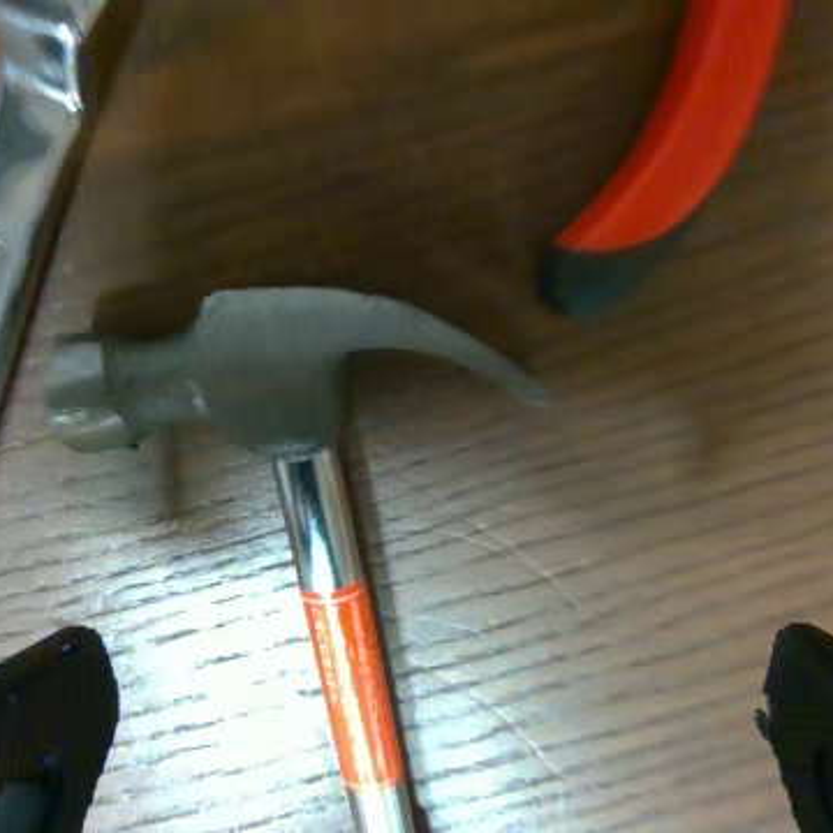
If the robot clears objects from right to left in the image, which does it pick first, the silvery wrench near column 45, row 105 or the hammer near column 244, row 373?
=> the hammer
In the camera image, which way does the gripper travel when it goes straight from the hammer near column 244, row 373 over to the silvery wrench near column 45, row 105: left or right?
=> left
If you cropped rows off the top of the photo one at a time, which of the silvery wrench near column 45, row 105 or the hammer near column 244, row 373 would disappear first?
=> the silvery wrench
If this image loads line by line from the top down, which of the hammer near column 244, row 373 or the silvery wrench near column 45, row 105 appears on screen first?
=> the silvery wrench
